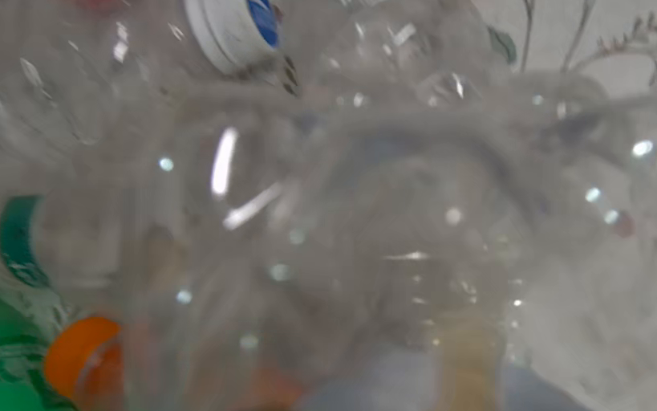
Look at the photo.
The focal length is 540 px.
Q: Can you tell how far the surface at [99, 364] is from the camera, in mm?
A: 204 mm
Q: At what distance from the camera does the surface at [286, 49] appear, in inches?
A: 9.1 in
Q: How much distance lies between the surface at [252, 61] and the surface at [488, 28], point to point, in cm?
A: 9.3 cm
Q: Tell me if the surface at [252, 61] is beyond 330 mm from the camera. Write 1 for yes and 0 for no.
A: 0
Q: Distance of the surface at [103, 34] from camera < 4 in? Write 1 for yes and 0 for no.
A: 0
